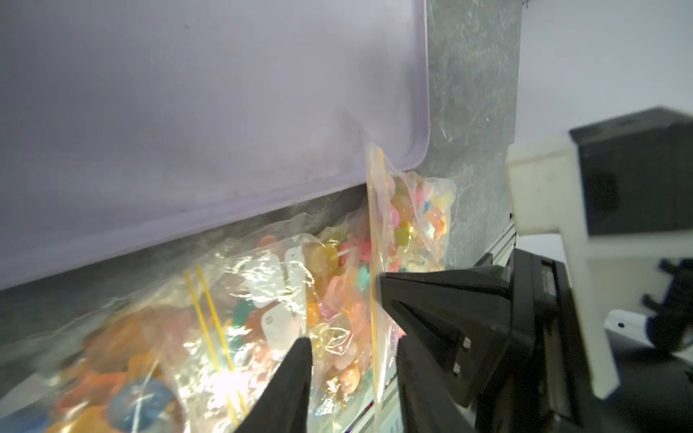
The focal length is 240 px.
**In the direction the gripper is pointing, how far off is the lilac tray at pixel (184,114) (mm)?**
65mm

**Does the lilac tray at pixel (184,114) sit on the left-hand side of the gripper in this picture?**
yes

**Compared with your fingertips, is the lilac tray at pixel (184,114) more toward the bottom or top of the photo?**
top

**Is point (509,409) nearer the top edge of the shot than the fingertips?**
no

